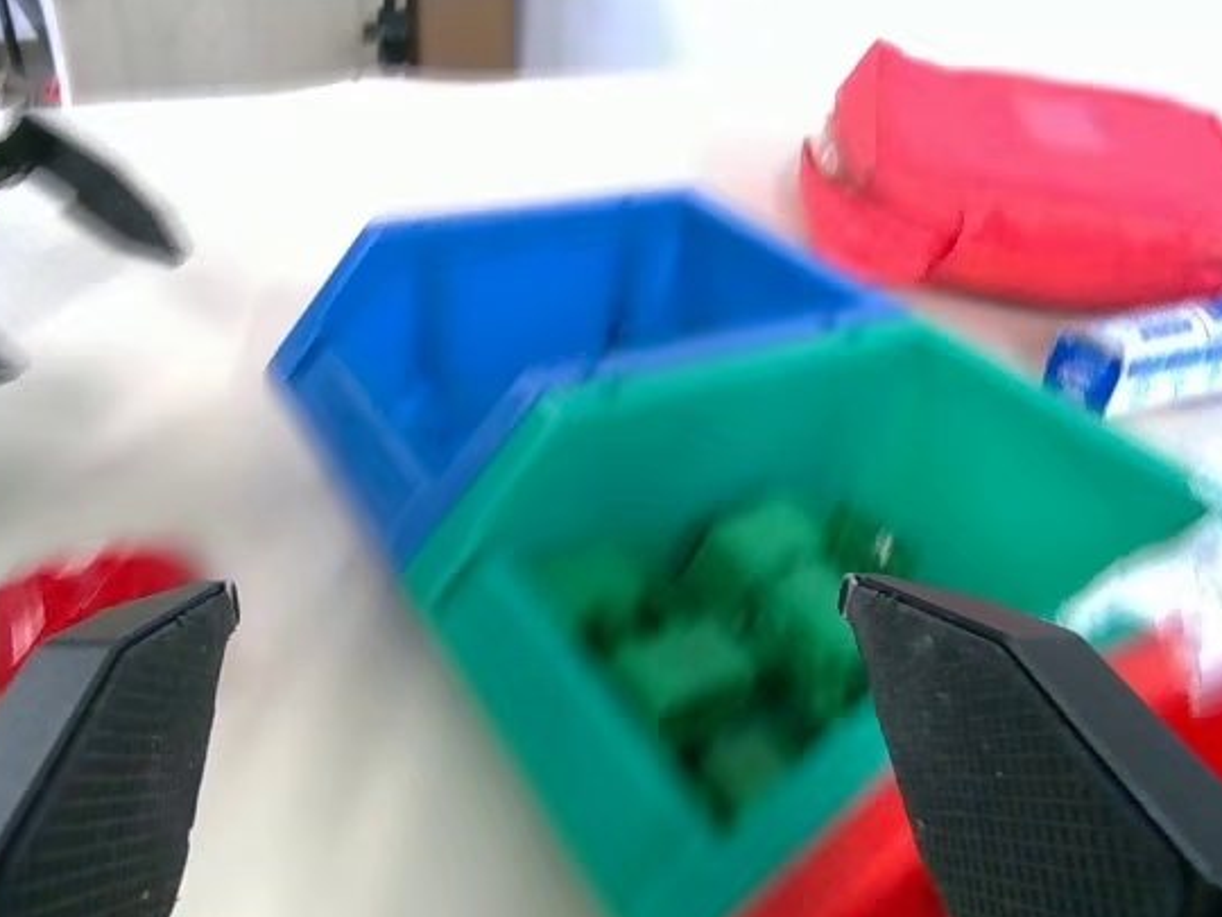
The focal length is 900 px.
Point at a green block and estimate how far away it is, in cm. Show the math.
Pixel: (686, 673)
Edge pixels: (656, 635), (723, 717)
Size in the image = sqrt((723 - 656)**2 + (717 - 635)**2) = 106 px
Real size ~ 2.5 cm
Depth = focal length * real size / size in the image = 900 * 2.5 / 106 = 21.2 cm
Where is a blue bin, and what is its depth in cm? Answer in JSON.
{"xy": [451, 320], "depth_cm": 32.0}
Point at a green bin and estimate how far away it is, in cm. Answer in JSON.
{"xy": [1014, 496], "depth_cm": 24.8}
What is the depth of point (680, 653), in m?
0.22
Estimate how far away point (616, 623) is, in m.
0.23
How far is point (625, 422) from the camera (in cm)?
22.5
